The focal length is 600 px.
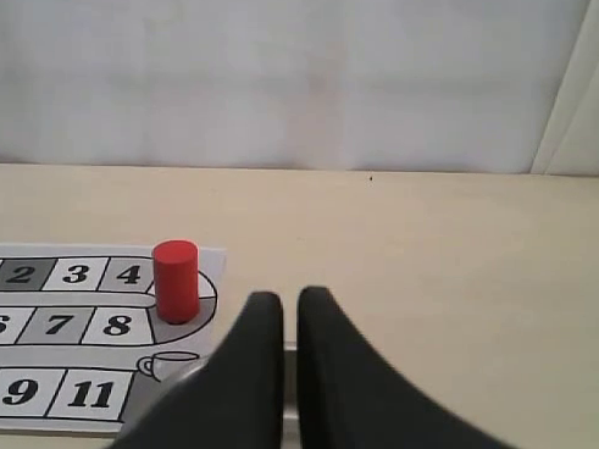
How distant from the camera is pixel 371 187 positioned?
2.275ft

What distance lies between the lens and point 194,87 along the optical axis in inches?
26.44

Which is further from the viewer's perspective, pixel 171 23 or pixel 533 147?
pixel 533 147

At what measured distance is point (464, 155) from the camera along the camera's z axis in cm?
73.4

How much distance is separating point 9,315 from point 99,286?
2.81 inches

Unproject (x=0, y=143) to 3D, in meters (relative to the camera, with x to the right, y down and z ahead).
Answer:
(-0.355, -0.096, 0.697)

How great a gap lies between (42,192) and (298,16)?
336 mm

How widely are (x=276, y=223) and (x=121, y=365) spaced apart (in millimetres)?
232

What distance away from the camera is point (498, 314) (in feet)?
1.633

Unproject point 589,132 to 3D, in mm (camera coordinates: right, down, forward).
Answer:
(338, -108, 723)

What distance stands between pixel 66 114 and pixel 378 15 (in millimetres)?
370

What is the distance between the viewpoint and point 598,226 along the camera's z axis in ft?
2.100

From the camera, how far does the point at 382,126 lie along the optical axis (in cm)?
70.8

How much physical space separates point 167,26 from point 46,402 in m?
0.412

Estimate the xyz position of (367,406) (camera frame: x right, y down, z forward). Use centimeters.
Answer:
(0.8, 2.2, 7.4)

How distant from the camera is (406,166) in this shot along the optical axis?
73.8 cm

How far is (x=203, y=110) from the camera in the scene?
68.7 cm

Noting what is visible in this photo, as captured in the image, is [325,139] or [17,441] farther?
[325,139]

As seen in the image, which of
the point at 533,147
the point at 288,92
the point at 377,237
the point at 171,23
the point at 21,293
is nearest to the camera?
the point at 21,293

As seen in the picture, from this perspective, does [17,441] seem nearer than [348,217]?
Yes

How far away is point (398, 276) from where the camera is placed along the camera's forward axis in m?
0.537

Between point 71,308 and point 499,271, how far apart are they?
36.7 centimetres

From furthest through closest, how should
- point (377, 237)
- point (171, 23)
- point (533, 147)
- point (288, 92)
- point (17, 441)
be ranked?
point (533, 147)
point (288, 92)
point (171, 23)
point (377, 237)
point (17, 441)
